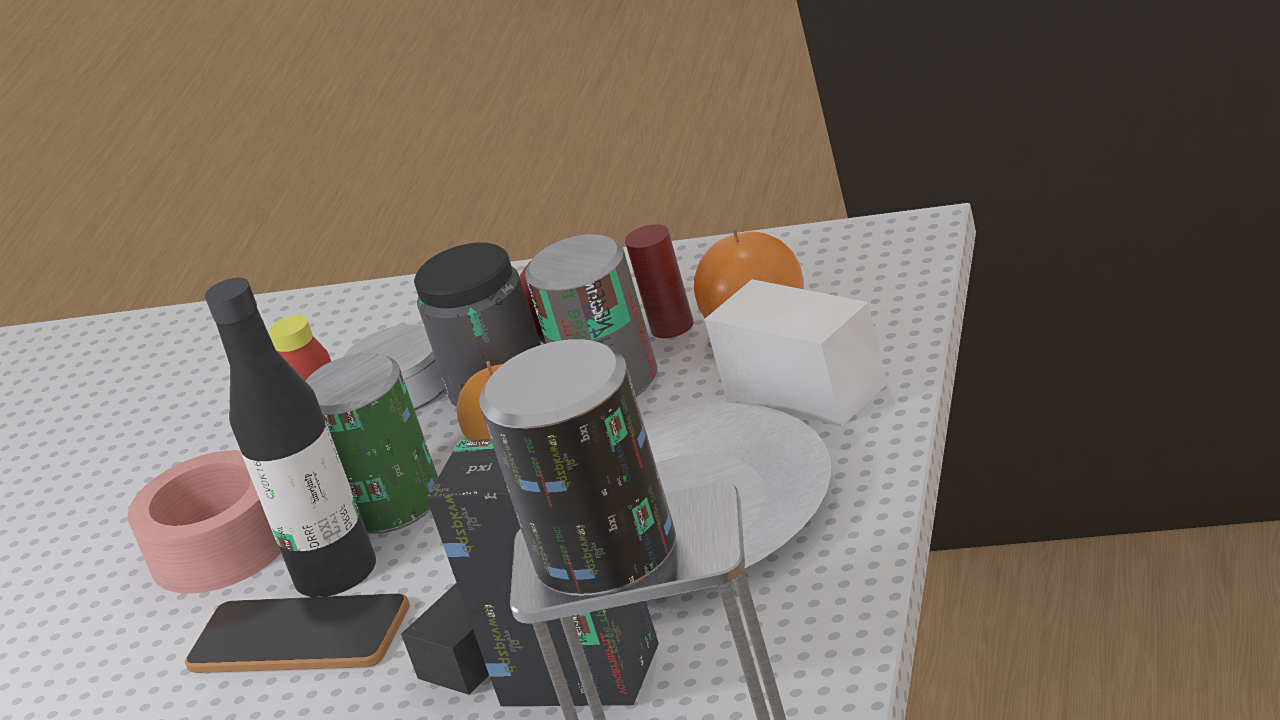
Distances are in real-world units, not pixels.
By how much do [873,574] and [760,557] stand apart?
7.4 cm

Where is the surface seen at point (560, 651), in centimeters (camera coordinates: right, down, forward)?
(-4.8, 17.7, 152.0)

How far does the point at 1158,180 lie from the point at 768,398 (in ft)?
3.27

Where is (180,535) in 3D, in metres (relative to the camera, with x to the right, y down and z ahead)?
(-0.320, 0.122, 1.738)

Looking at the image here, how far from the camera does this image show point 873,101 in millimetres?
2645

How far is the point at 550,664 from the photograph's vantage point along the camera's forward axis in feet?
4.16

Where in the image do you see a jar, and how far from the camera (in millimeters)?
(473, 311), 1821 millimeters

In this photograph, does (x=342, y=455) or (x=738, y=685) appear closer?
(x=738, y=685)

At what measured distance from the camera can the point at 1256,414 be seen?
9.081 feet

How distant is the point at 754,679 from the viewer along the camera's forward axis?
1272 millimetres

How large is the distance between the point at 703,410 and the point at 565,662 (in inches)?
11.91

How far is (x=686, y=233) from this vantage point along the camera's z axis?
3797 mm

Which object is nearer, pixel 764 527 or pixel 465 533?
pixel 465 533

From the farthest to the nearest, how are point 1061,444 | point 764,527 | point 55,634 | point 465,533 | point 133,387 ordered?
point 1061,444
point 133,387
point 55,634
point 764,527
point 465,533

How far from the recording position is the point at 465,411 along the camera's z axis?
1787 millimetres

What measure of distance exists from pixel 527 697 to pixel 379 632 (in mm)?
145

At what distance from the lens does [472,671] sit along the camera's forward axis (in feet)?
5.18

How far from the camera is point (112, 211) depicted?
4.41 metres

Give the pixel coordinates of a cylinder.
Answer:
[659,281]
